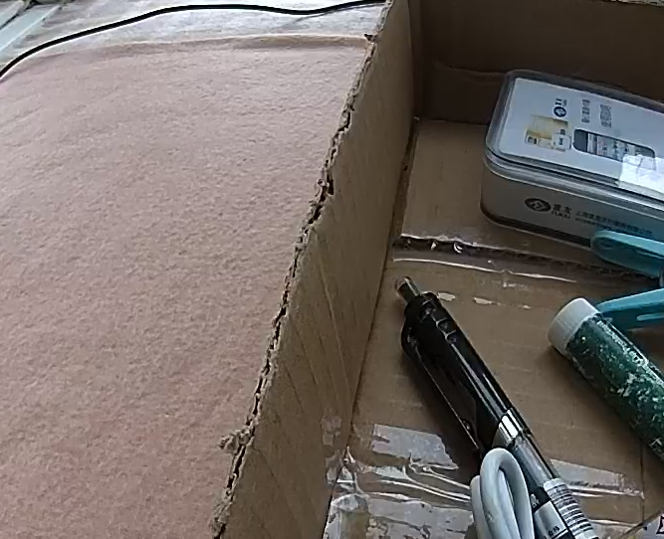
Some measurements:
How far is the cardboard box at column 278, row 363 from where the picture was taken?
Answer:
about 94 mm
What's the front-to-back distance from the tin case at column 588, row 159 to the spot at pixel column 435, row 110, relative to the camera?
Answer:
about 65 mm
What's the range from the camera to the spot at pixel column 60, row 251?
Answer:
about 216 mm
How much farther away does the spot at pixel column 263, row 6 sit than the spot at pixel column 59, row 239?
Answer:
about 157 mm
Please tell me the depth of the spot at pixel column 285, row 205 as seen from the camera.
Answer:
about 221 mm
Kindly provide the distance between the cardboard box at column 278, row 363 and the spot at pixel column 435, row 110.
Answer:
about 179 mm
